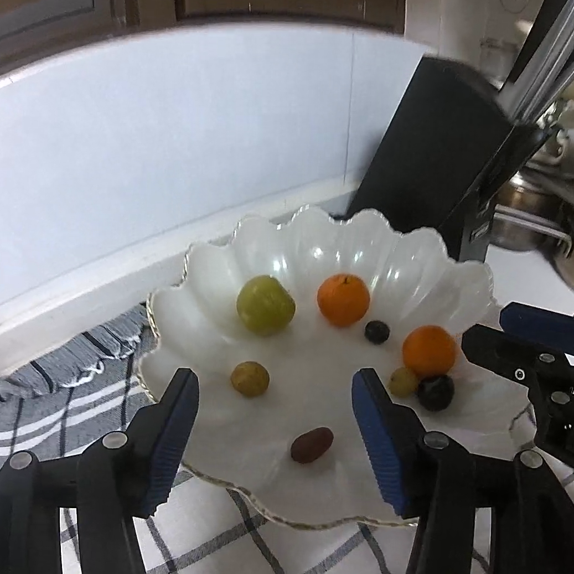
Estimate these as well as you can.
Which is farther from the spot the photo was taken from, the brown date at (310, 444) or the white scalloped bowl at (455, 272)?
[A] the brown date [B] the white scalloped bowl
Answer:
[B]
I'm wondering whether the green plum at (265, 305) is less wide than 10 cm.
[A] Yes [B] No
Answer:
[A]
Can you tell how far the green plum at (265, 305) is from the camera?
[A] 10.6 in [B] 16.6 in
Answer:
[A]
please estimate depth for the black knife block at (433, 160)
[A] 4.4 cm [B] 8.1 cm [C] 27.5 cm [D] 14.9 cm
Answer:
[C]
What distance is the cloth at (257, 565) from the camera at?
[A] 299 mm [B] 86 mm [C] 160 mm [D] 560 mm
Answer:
[C]
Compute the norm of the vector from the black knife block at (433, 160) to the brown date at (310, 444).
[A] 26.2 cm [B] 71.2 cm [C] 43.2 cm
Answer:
[A]
